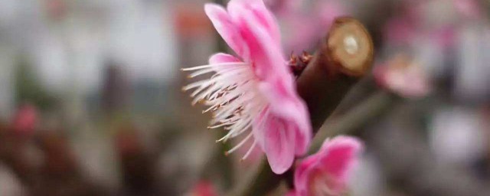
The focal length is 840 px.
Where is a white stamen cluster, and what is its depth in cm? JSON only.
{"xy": [229, 99], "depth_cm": 12.5}
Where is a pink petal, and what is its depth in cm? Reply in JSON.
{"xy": [289, 112], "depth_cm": 11.1}
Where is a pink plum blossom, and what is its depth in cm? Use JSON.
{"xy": [403, 77], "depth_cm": 20.0}
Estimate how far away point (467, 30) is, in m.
0.296
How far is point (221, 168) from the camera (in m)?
0.201
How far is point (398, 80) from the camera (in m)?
0.199
